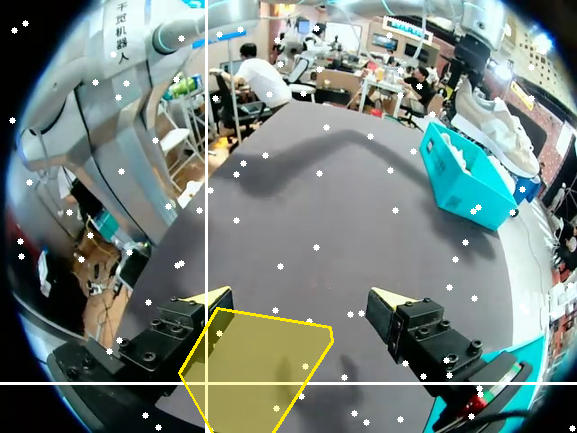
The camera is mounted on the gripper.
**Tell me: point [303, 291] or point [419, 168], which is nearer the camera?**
point [303, 291]

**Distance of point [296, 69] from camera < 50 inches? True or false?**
false

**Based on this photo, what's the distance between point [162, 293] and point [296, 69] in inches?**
approx. 137.5 inches

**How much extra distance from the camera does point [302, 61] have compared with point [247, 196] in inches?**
approx. 73.9 inches

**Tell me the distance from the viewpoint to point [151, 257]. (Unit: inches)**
approx. 12.6 inches

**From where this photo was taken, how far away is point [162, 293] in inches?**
approx. 11.0 inches

